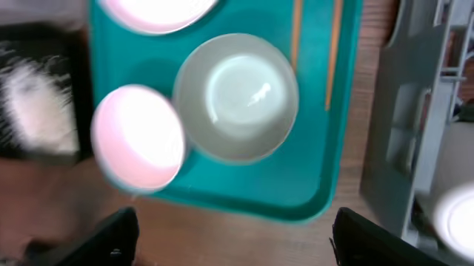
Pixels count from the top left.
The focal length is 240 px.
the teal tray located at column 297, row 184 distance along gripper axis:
0.151 m
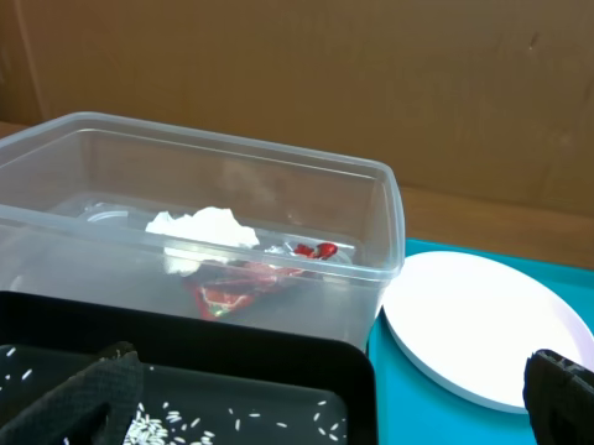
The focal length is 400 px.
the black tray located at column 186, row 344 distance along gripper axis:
0.134 m
